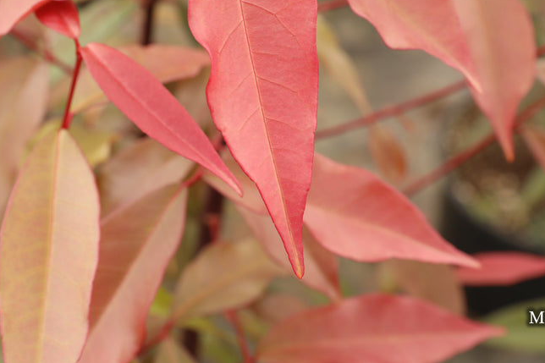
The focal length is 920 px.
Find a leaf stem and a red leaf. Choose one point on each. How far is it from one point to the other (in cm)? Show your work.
Leaf stem: at (73, 86), depth ≈ 21.4 cm
Red leaf: at (252, 23), depth ≈ 18.9 cm
Difference in the image plane ≈ 4.4 cm
Depth difference = 21.4 - 18.9 = 2.5 cm
Distance = √(difference in the image plane² + depth difference²) = √(4.4² + 2.5²) = 5.1 cm
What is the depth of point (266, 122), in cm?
18.6
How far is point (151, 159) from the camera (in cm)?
25.3
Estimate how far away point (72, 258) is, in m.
0.207
